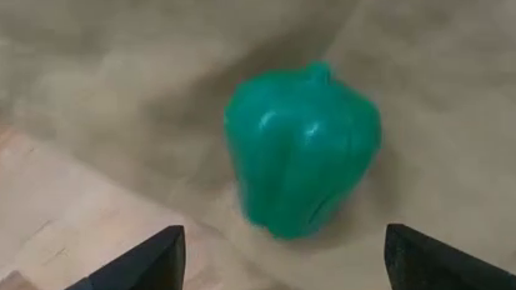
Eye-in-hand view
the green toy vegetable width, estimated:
2 inches
